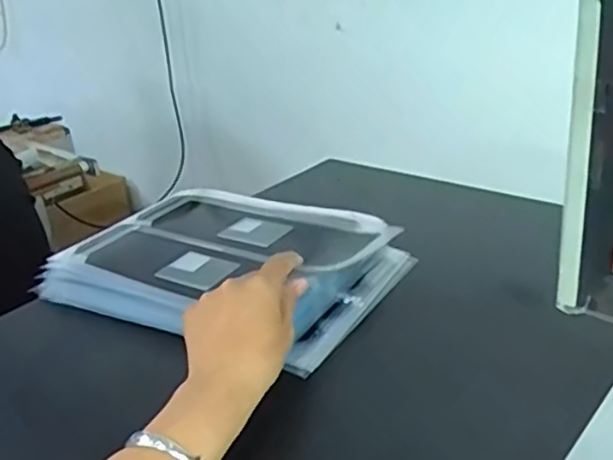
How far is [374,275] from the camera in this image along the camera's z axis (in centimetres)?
65.2

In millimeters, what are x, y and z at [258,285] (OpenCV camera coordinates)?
(-34, 40, 477)

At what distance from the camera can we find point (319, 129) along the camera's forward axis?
1.819 m

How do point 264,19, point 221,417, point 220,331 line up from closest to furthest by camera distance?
point 221,417 → point 220,331 → point 264,19

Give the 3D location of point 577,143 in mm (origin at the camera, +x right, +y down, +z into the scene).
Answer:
(127, -41, 308)

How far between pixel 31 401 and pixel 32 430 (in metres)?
0.033

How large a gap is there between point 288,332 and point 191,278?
0.186 metres

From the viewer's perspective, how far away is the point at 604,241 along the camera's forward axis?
32.2 cm

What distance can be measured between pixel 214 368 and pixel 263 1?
1178 mm

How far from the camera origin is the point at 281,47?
1.571 meters

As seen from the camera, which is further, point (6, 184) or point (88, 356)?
point (6, 184)

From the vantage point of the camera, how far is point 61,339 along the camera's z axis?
586 millimetres

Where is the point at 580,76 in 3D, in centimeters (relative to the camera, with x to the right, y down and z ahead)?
(12.4, -6.9, 29.6)

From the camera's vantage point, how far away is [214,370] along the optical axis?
0.440 meters

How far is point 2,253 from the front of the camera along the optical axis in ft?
3.346

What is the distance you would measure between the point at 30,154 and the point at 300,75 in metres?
0.729

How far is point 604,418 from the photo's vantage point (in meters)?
0.460

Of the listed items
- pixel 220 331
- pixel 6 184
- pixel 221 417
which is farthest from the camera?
pixel 6 184

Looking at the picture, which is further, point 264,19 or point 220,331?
point 264,19

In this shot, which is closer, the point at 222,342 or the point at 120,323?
the point at 222,342

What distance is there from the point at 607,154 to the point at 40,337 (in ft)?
1.575

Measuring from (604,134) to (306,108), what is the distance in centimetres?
148.4

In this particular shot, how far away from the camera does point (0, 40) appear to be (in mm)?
1649
